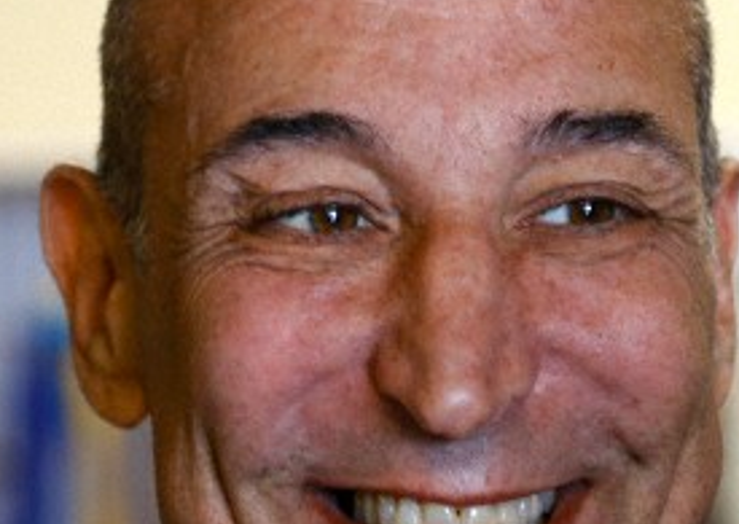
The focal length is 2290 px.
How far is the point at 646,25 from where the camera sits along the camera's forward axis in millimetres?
1063

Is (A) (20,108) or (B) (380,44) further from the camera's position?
(A) (20,108)

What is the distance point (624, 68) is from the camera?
3.43 feet

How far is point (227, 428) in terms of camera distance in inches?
41.1

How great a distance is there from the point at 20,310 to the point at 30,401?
14 centimetres

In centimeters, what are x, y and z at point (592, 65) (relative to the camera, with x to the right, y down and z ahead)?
(10, -9, 103)

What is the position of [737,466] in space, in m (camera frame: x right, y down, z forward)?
(0.54, 0.30, 3.31)

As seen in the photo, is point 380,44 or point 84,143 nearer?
point 380,44

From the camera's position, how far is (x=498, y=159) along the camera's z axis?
1.01 m

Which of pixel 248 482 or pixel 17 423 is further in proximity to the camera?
pixel 17 423

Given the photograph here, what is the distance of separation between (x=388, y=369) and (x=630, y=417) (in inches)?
4.5

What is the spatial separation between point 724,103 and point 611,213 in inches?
117

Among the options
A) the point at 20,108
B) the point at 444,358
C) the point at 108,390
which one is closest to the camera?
the point at 444,358

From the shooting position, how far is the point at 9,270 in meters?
3.32

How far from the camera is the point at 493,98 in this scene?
39.7 inches

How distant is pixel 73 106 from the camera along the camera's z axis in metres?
3.95

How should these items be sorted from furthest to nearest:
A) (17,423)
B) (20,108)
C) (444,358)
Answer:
1. (20,108)
2. (17,423)
3. (444,358)

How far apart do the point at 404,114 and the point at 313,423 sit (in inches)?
5.7

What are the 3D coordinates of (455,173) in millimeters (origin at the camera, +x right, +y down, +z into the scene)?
(38, -39, 1004)

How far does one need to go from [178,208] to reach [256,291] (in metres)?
0.08

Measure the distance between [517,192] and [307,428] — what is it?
5.6 inches

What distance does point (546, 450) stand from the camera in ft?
3.35

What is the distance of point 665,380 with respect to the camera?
1.03 m
